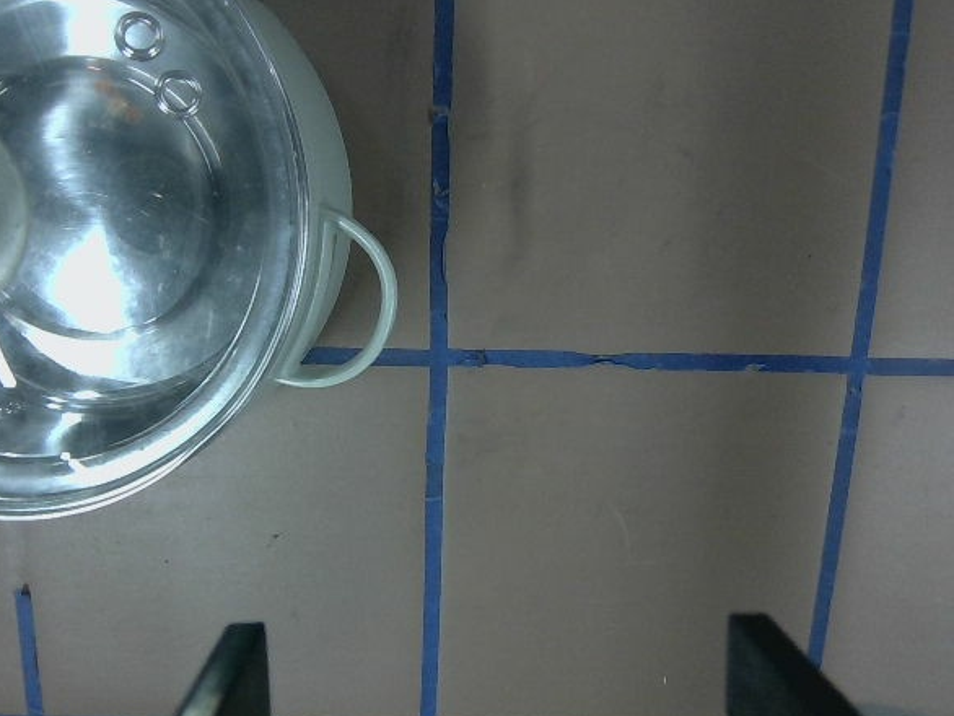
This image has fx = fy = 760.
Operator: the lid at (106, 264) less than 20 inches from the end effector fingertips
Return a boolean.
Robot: true
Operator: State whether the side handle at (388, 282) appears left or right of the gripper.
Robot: left
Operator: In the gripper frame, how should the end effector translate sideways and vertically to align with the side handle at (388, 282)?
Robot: left by 1.2 inches, up by 2.9 inches
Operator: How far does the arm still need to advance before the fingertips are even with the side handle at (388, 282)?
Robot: about 5.5 inches
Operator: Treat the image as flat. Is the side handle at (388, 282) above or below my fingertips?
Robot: above
